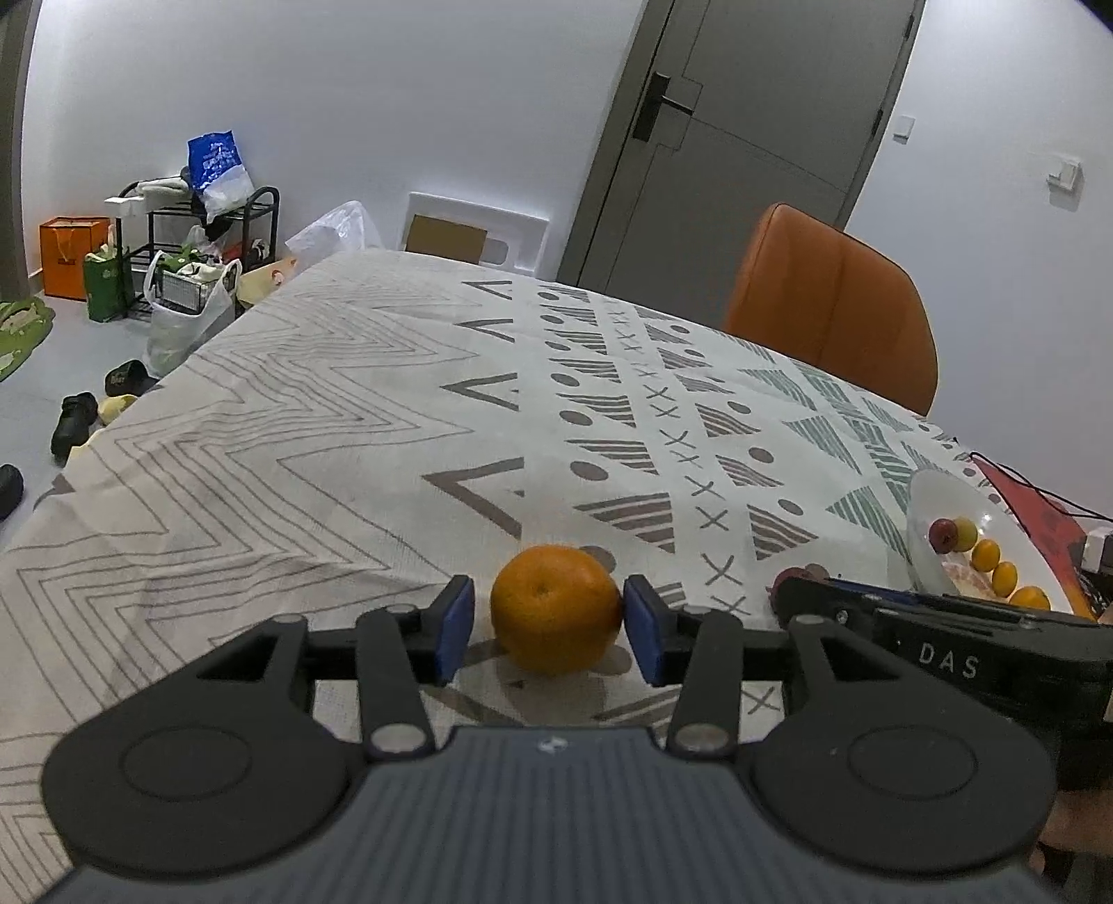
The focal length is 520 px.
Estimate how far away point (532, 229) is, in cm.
148.8
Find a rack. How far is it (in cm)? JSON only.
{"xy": [257, 208], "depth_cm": 131.0}
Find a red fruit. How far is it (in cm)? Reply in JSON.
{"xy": [940, 535], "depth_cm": 27.5}
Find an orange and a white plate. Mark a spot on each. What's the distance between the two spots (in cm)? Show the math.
Orange: pixel (554, 601), depth ~ 13.7 cm
White plate: pixel (940, 494), depth ~ 29.7 cm
Difference across the image ~ 28.2 cm
Depth difference = 29.7 - 13.7 = 16.0 cm
Straight-line distance = sqrt(difference across the image**2 + depth difference**2) = sqrt(28.2**2 + 16.0**2) = 32.4 cm
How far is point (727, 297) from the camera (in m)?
1.614
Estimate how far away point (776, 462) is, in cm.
30.4
